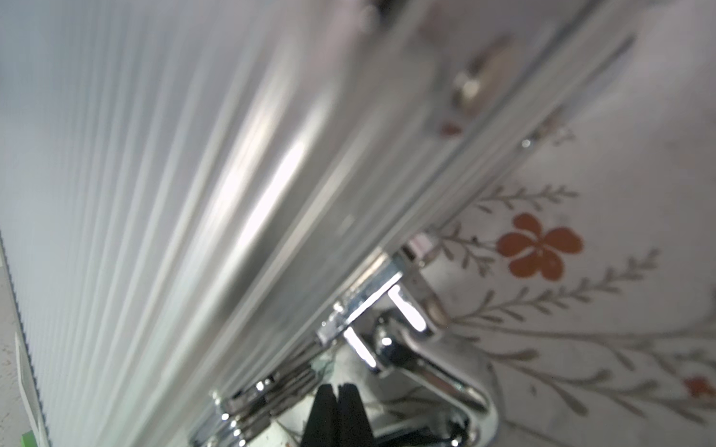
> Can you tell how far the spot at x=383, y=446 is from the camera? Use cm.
Around 9.4 cm
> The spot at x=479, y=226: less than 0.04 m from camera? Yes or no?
No
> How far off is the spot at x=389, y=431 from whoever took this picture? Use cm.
Around 9.6 cm
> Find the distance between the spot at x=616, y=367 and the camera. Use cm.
Around 6.6 cm
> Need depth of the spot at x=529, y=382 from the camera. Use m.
Around 0.075 m
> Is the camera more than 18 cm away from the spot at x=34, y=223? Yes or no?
No
